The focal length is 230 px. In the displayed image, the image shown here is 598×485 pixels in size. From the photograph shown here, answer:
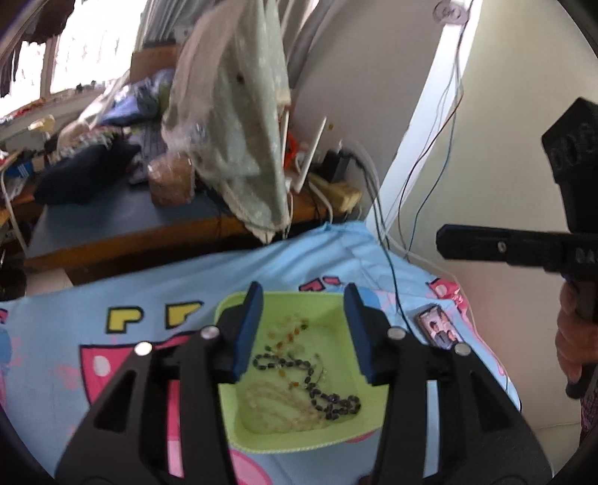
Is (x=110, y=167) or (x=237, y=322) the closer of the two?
(x=237, y=322)

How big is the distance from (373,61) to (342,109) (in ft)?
0.477

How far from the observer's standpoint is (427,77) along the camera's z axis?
0.995 ft

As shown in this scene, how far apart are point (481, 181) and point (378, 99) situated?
0.941 ft

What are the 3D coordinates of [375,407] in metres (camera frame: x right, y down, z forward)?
(0.077, 0.182, 0.183)

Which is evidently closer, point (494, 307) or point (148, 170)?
point (148, 170)

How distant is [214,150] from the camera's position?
32.0 cm

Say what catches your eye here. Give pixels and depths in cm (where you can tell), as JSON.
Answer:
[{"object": "pale green cloth", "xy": [243, 123], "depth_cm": 29.2}, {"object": "pale wall", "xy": [504, 111]}]

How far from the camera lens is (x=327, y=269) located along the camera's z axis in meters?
0.379

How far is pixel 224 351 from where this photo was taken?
2.76 inches

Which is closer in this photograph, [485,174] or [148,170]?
[148,170]

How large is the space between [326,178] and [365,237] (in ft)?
0.498

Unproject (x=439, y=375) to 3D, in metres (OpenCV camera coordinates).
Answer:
(0.049, 0.050, 0.060)

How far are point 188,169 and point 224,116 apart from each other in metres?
0.104

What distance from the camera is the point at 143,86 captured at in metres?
0.558

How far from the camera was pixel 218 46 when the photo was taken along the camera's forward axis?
0.860 feet

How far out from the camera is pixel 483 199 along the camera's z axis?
382 mm

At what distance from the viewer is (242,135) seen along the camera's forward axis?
30.3cm
